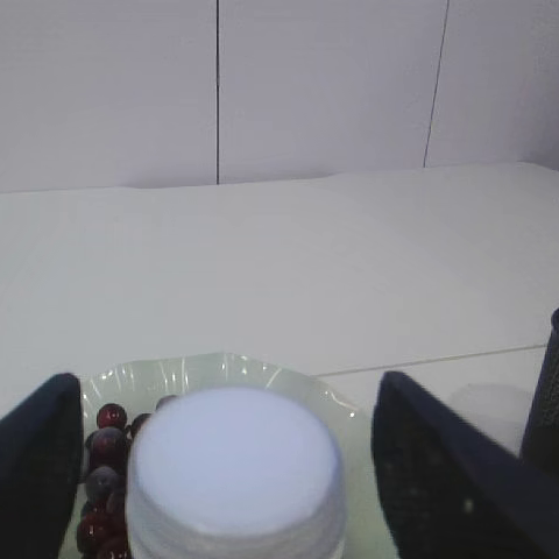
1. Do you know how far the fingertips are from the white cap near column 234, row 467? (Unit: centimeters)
2.4 centimeters
